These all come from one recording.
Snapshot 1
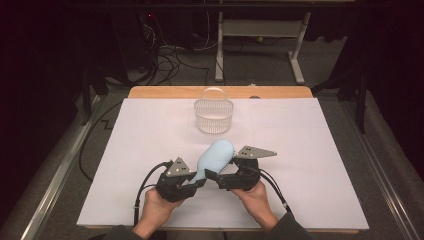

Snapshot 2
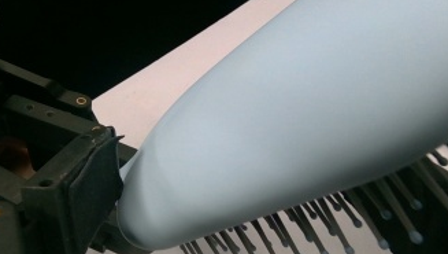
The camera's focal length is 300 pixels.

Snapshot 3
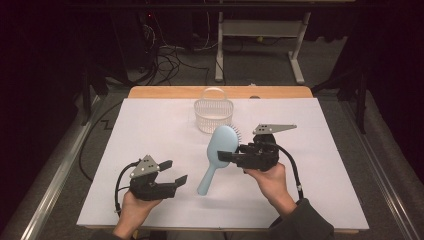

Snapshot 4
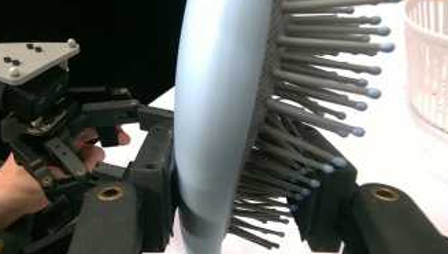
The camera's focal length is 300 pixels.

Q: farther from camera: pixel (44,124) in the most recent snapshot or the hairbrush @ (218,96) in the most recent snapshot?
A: It would be pixel (44,124) in the most recent snapshot.
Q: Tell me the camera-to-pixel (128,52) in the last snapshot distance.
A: Maybe 105.9 cm.
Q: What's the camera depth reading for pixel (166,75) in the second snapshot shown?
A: 40.7 cm.
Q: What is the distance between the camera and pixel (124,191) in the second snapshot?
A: Looks like 8.5 cm.
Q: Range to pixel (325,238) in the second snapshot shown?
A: Estimated at 17.0 cm.
